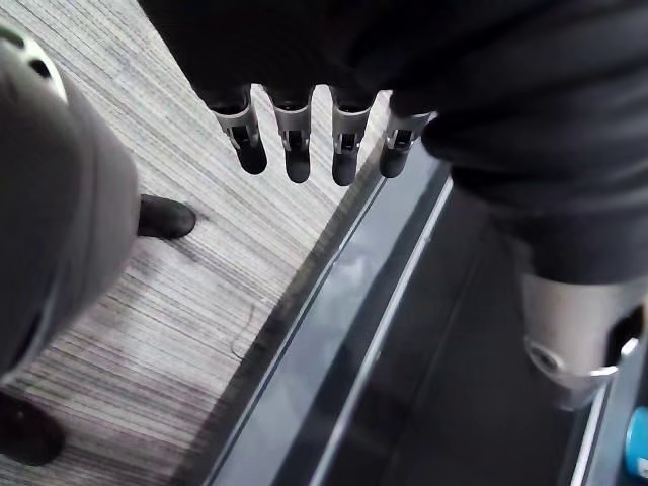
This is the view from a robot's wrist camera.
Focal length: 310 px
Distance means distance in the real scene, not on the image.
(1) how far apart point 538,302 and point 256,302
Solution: 23.5 inches or so.
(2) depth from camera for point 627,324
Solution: I'd estimate 2.7 inches.
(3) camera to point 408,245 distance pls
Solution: Somewhere near 25.2 inches.
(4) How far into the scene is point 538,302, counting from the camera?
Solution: 2.9 inches.
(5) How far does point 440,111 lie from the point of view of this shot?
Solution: I'd say 2.5 inches.
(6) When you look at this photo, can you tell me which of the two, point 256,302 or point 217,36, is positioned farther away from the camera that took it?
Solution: Point 256,302 is the farther one.
